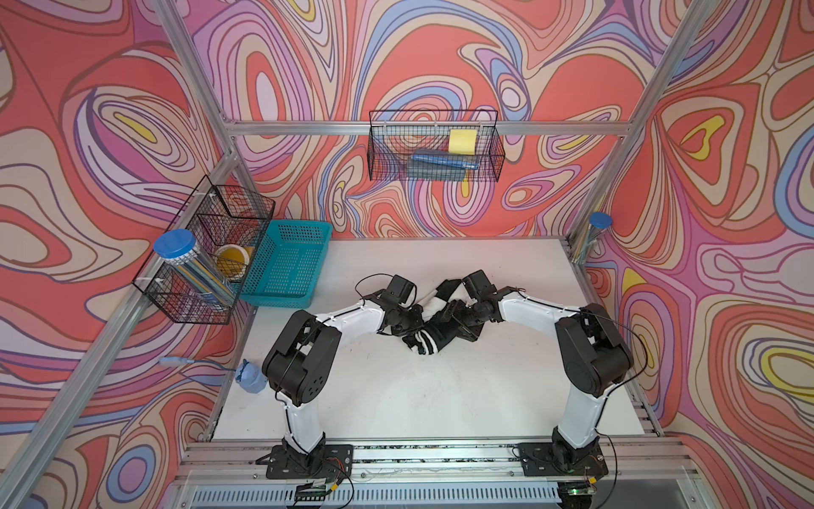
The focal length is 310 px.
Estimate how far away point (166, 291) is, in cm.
67.0
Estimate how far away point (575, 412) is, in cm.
59.2
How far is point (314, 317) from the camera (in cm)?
54.1
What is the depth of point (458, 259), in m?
1.234
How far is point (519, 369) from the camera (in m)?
0.907
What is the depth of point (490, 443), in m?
0.780
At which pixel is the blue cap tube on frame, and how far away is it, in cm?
(599, 222), 103.7 cm
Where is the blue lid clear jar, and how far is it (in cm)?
(177, 247), 57.4 cm
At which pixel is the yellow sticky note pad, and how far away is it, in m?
(461, 141), 0.909 m
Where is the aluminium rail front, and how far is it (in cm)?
(449, 462), 76.2 cm
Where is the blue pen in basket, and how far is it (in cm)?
(434, 159), 89.4 cm
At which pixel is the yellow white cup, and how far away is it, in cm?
(232, 261), 71.5 cm
